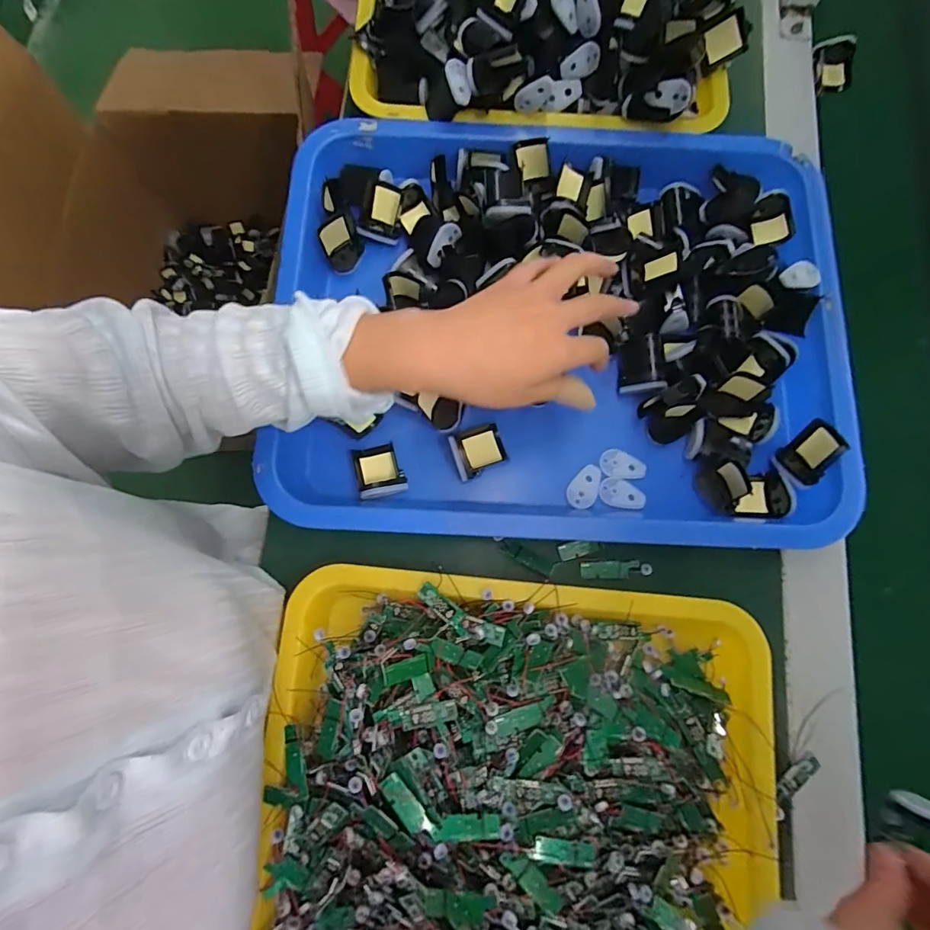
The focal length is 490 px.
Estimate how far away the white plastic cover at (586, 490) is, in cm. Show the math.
Opposite edges: (586, 465), (586, 509)
Real size ≈ 3.4 cm
Size in pixels = 509 - 465 = 44 px
Distance = focal length * real size / size in pixels = 490 * 3.4 / 44 = 37.9 cm
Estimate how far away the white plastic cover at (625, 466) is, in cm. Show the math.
Opposite edges: (599, 458), (645, 474)
Real size ≈ 3.8 cm
Size in pixels = sqrt((645 - 599)^2 + (474 - 458)^2) = 49 px
Distance = focal length * real size / size in pixels = 490 * 3.8 / 49 = 38.0 cm
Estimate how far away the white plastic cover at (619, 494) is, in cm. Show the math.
Opposite edges: (599, 490), (645, 498)
Real size ≈ 3.7 cm
Size in pixels = sqrt((645 - 599)^2 + (498 - 490)^2) = 47 px
Distance = focal length * real size / size in pixels = 490 * 3.7 / 47 = 38.6 cm
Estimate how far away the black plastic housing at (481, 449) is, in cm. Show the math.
Opposite edges: (454, 460), (502, 442)
Real size ≈ 4.0 cm
Size in pixels = sqrt((502 - 454)^2 + (460 - 442)^2) = 51 px
Distance = focal length * real size / size in pixels = 490 * 4.0 / 51 = 38.4 cm
